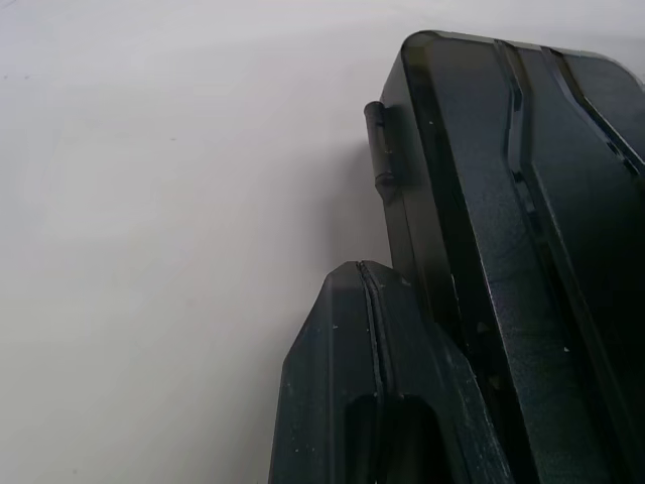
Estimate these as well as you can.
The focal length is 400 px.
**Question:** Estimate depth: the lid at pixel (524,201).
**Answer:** 8.3 cm

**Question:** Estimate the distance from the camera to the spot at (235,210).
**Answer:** 11.3 cm

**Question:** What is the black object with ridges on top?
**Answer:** a hard plastic case

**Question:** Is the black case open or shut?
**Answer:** shut

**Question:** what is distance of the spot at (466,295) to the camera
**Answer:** 7.3 cm

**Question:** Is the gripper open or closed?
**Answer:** closed

